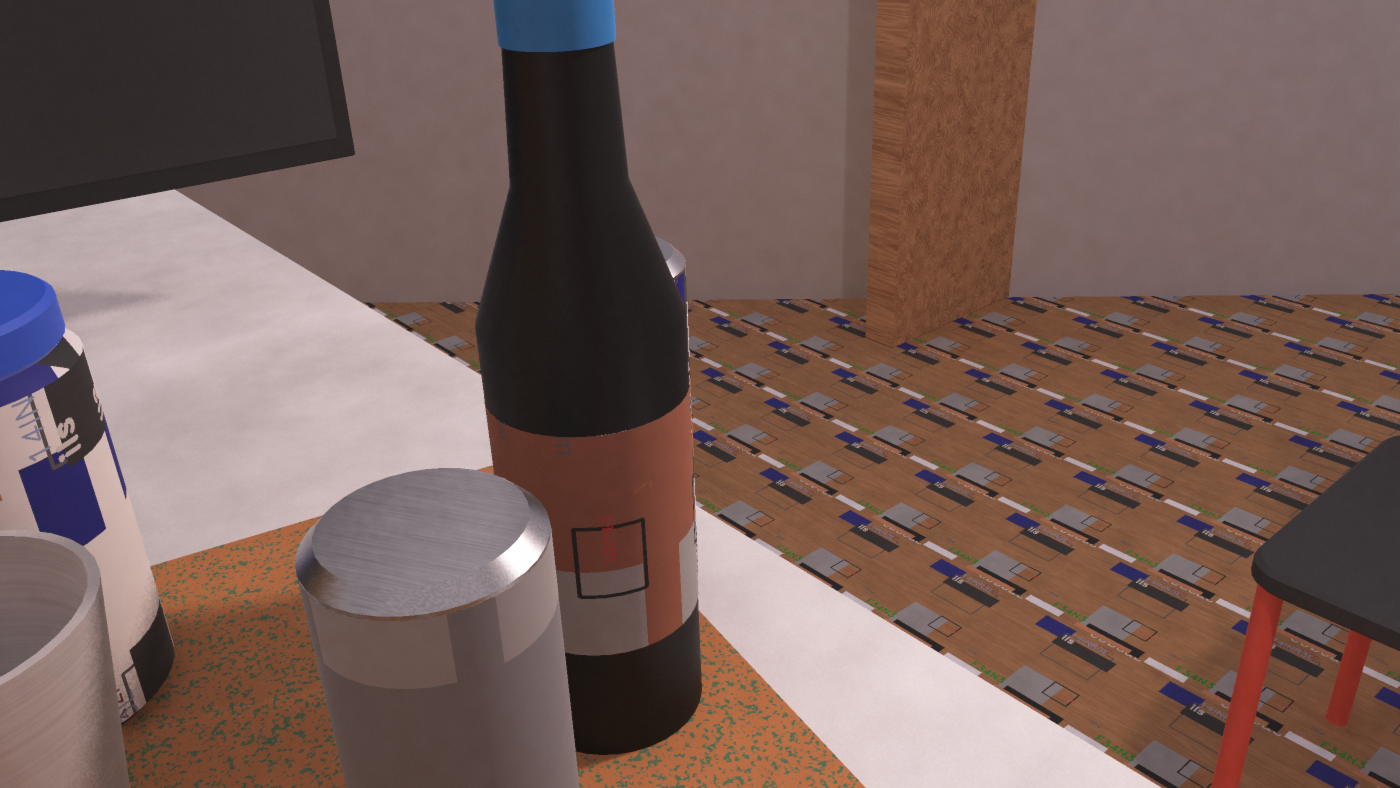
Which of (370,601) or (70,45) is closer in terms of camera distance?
(370,601)

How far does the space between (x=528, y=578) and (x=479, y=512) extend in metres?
0.02

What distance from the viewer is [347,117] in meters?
0.66

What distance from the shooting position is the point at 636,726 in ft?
1.19

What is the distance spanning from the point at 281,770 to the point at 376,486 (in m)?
0.16

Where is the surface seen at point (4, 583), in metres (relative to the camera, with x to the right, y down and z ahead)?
(-0.197, 0.054, 0.328)

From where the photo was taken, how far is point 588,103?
29.1cm

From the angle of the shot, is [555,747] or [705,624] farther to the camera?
[705,624]

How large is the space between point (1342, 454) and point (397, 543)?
246.9 cm

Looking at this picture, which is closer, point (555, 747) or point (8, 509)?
point (555, 747)

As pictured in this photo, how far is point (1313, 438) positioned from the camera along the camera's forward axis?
7.773 ft

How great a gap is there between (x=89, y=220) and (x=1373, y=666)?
5.929 feet

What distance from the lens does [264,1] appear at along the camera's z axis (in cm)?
61.1

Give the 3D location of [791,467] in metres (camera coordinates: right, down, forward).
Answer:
(0.184, 0.148, 2.336)

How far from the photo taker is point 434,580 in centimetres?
22.6

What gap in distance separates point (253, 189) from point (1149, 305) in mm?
2361

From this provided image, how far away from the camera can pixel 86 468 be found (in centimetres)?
35.2

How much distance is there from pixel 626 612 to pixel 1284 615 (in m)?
1.83

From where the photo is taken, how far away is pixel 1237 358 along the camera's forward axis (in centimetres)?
270.8

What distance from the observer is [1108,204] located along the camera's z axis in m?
2.95

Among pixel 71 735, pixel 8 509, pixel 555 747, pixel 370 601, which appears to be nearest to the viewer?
pixel 370 601

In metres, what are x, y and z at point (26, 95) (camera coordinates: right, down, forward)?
(-0.328, -0.145, 0.565)

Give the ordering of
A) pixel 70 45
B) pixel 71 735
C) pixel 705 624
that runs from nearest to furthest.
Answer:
pixel 71 735 < pixel 705 624 < pixel 70 45
